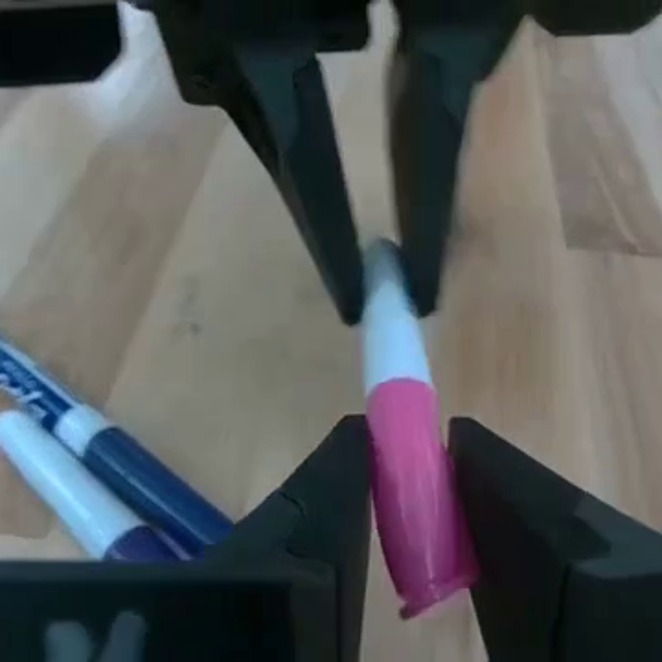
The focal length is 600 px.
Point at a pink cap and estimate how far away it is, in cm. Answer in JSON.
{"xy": [403, 442], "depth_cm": 9.5}
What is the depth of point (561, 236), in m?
0.203
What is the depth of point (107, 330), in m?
0.174
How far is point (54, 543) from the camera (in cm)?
13.5
